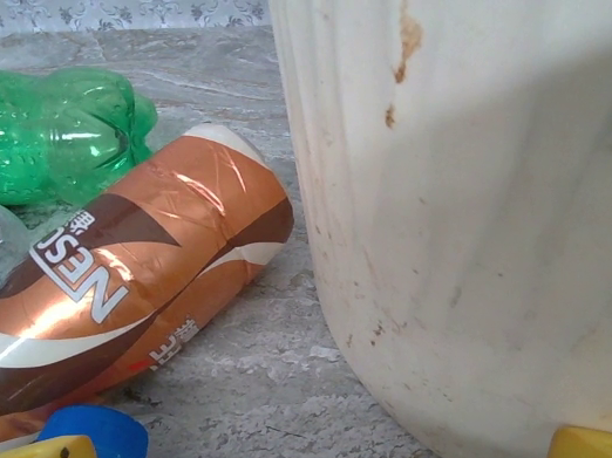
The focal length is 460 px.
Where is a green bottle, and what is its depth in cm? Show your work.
Position in the image: (47, 135)
Endpoints: (49, 74), (49, 200)
Span in the image = 200 - 74 = 126 px
Real span ≈ 5.6 cm
Depth = focal length · real span / span in the image = 460 · 5.6 / 126 = 20.4 cm
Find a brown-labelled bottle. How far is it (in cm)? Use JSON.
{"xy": [117, 293], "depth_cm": 13.2}
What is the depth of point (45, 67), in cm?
33.1
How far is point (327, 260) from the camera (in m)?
0.124
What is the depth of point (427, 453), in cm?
15.0
